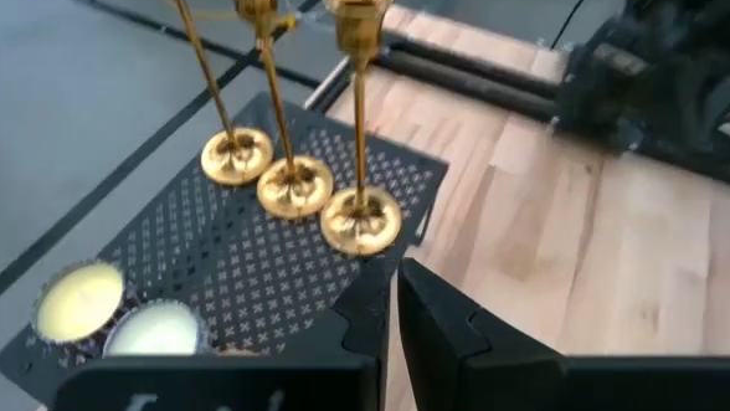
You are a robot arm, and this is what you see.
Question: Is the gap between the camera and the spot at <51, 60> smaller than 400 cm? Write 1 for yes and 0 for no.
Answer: 1

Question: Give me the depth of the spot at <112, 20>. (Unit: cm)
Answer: About 217.7 cm

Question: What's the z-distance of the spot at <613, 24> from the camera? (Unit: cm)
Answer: About 35.6 cm

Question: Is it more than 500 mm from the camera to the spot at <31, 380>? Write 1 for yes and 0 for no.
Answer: 0

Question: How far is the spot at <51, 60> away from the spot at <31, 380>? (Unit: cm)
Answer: About 233.5 cm

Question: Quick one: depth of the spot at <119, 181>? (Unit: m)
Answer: About 1.551 m

